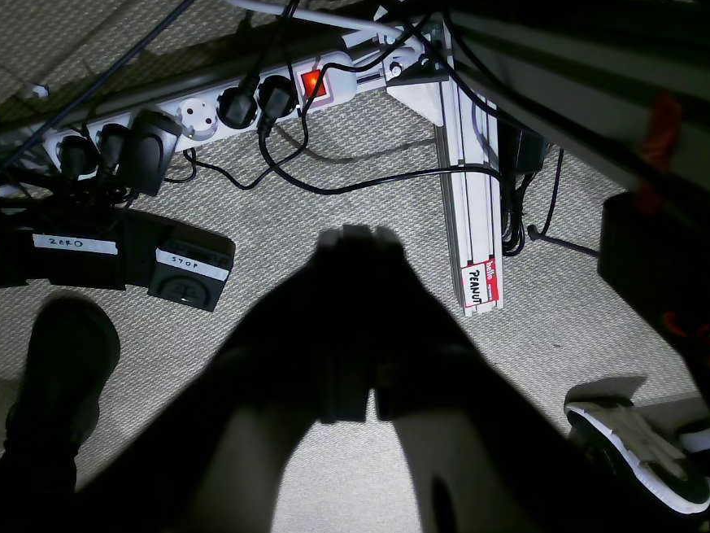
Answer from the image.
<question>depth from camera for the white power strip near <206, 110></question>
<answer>381 mm from the camera.</answer>
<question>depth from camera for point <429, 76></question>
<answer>398 mm from the camera.</answer>
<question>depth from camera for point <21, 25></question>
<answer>391 mm from the camera.</answer>
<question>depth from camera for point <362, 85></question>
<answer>389 mm from the camera.</answer>
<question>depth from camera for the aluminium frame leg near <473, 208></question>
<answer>503 mm from the camera.</answer>
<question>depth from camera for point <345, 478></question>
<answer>847 mm from the camera.</answer>
